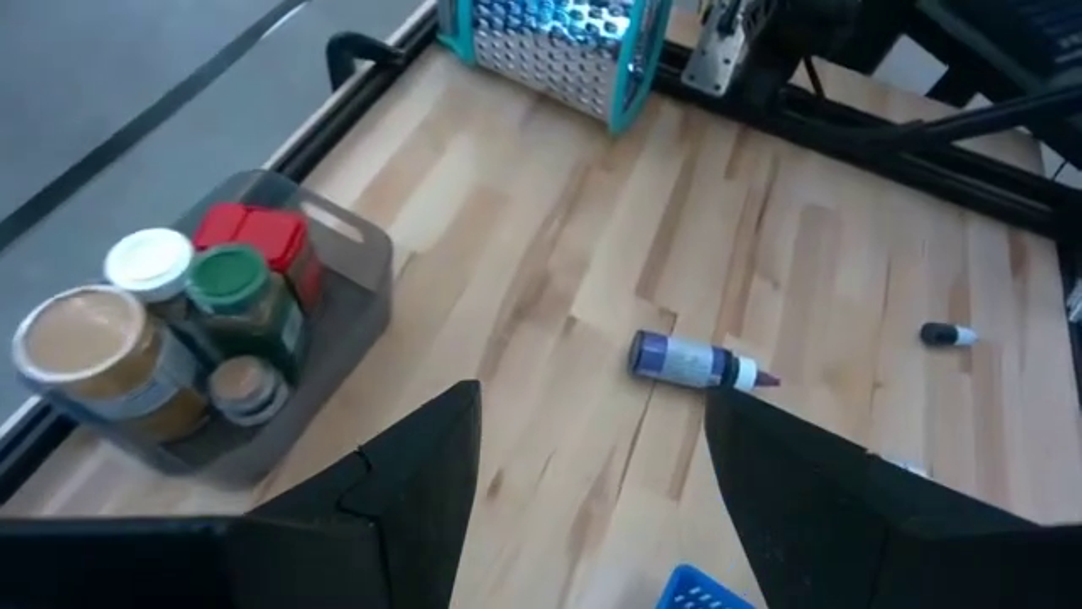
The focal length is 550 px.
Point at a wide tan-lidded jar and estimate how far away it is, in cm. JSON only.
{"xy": [95, 352], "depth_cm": 28.5}
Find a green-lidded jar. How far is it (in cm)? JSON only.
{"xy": [242, 295], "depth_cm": 31.5}
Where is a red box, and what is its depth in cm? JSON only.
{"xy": [267, 229], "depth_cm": 37.1}
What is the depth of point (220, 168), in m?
1.553
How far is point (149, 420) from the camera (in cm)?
32.8
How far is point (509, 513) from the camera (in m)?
0.380
